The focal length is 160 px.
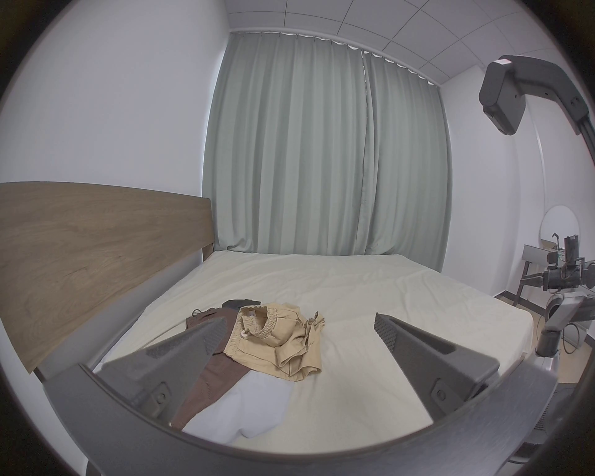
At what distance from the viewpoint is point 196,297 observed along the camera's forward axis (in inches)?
24.42

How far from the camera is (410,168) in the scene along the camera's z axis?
1.479 m

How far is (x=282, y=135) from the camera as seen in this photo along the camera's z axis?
4.235 ft

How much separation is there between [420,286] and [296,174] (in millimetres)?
1305

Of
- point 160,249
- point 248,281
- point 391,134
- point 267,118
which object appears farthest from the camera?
point 391,134

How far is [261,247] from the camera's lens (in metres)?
1.477

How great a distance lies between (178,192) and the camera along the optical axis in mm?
931

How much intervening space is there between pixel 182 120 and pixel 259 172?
738mm

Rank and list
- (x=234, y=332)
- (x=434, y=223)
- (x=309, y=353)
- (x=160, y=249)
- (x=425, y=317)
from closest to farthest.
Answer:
(x=309, y=353), (x=234, y=332), (x=425, y=317), (x=160, y=249), (x=434, y=223)

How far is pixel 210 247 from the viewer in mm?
1332

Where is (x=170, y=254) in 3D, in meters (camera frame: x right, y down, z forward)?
(-0.671, 0.083, 0.717)

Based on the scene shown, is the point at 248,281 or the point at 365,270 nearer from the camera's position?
the point at 248,281

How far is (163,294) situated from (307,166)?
1404 mm

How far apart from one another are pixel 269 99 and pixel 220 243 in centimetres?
137.8

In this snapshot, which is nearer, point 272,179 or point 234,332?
point 234,332

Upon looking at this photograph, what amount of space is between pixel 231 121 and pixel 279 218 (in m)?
0.994

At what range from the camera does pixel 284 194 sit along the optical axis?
1.393 meters

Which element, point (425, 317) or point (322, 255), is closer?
point (425, 317)

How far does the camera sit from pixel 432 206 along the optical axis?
1.588 m

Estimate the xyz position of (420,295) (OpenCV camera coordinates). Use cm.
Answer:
(69.0, 31.8, 74.2)

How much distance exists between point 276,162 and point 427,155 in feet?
5.819

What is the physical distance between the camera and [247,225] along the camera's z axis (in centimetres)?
140.9

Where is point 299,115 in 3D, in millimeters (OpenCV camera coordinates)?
(18, -1141, 1274)
